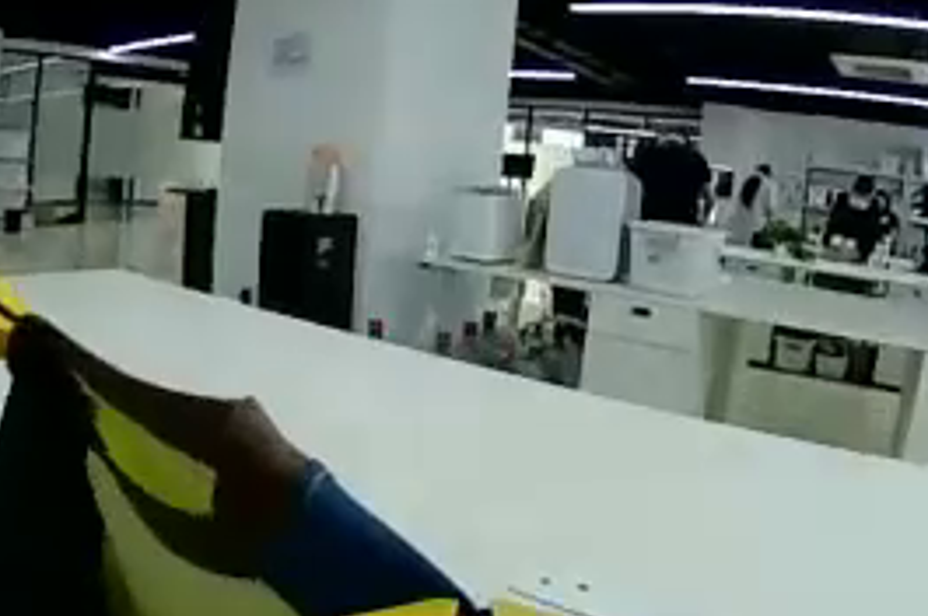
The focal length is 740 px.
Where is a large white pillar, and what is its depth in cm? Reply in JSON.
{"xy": [372, 33], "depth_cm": 299.7}
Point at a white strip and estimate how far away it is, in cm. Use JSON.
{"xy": [817, 92], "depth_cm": 530.9}
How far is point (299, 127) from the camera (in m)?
3.171
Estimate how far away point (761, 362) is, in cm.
455.6
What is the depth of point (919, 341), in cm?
200.5
